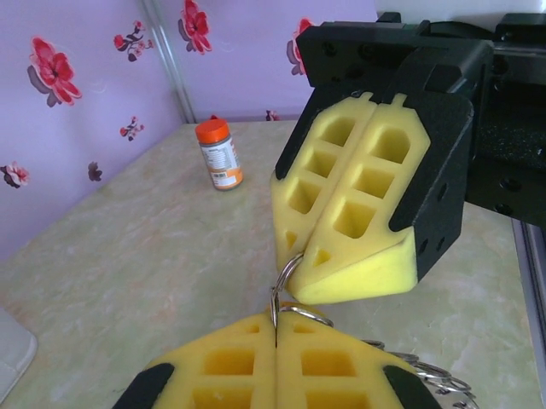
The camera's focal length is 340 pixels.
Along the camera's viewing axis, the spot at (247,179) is 59 centimetres out.
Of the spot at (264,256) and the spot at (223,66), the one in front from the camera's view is the spot at (264,256).
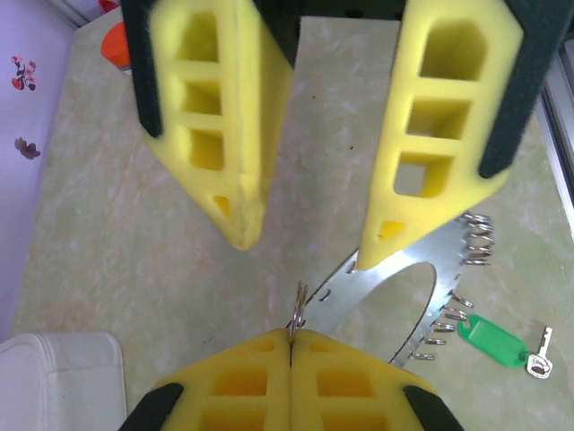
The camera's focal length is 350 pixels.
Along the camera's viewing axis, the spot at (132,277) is 45 centimetres out.
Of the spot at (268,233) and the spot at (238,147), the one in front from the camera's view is the spot at (238,147).
